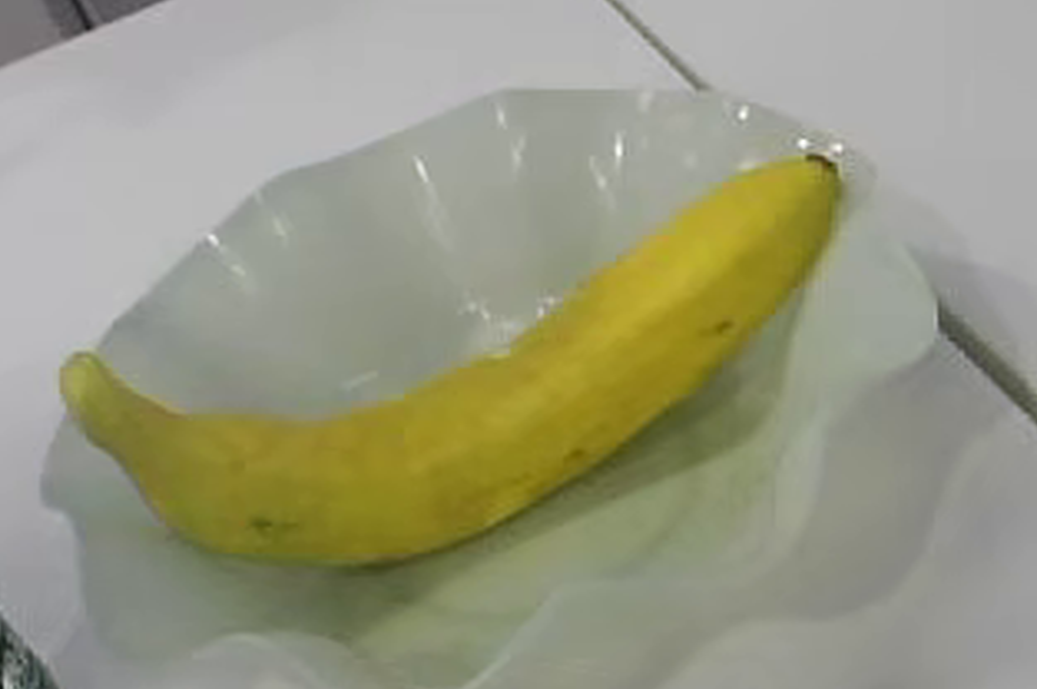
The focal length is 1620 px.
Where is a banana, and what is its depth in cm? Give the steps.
Location: (405, 475)
Edge pixels: (136, 485), (777, 308)
Span in the image = √((777 - 136)² + (485 - 308)²) = 665 px
True span ≈ 16.4 cm
Distance = focal length · true span / span in the image = 1620 · 16.4 / 665 = 40.0 cm
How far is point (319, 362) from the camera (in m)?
0.469
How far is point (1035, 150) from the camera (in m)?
0.490
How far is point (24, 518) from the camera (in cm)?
48.7
